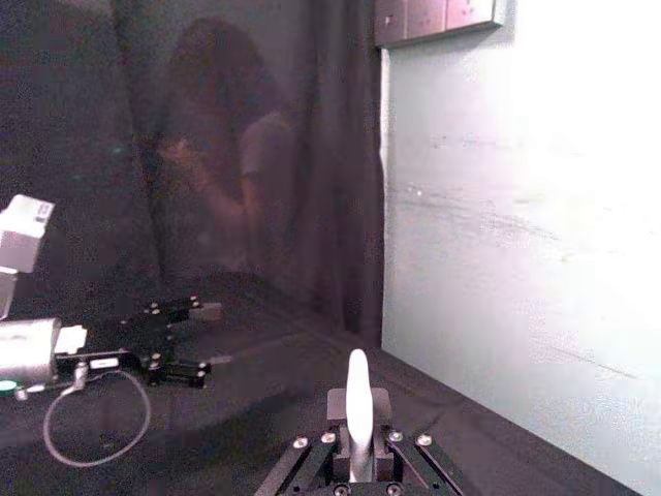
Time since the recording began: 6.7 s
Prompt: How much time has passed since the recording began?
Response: 6.7 s

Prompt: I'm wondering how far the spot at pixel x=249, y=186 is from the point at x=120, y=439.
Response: 56.2 centimeters

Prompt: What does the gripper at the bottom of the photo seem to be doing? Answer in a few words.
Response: Holding a slim upright object

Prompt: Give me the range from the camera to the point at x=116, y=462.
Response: 39.4 centimeters

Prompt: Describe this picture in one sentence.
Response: A gripper at the bottom holds a slim white object upright over a black cloth, with another robot arm at the left, a dark curtain with a faint image of a person behind, and a pale wall on the right.

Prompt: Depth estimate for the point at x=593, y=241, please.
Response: 62.5 centimeters

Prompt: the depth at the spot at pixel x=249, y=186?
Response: 87.2 centimeters

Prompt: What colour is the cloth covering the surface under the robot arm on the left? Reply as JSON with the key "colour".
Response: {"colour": "black"}

